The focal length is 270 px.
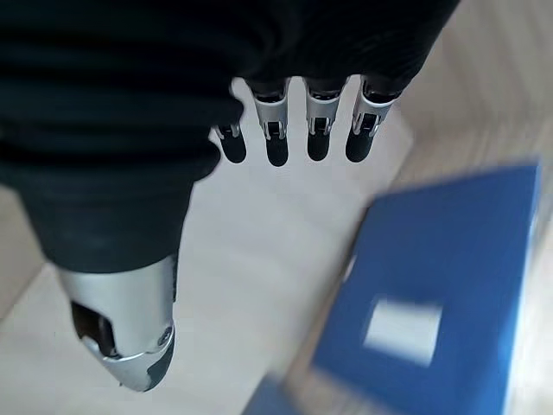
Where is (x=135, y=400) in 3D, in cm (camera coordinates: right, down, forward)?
(-17.0, 23.8, 36.1)

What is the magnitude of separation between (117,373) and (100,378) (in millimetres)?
338

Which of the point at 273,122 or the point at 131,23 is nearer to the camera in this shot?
the point at 131,23

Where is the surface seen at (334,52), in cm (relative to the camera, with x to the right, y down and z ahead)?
(1.8, -4.3, 7.1)

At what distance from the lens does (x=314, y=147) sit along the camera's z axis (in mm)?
183

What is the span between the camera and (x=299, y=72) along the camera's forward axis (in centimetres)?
7.9

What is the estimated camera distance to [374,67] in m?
0.08

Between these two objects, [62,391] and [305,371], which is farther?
[305,371]

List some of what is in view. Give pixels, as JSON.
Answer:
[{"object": "blue cover", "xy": [441, 286]}]

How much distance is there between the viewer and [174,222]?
63 mm

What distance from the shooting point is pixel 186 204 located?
6.5cm

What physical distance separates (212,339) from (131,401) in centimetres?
12.4

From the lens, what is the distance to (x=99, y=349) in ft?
0.24

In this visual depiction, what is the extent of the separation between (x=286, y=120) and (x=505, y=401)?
310 mm

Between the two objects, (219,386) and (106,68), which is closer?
(106,68)

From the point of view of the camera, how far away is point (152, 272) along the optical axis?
6.4cm

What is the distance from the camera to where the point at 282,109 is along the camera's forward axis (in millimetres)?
150

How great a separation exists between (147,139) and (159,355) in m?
0.07
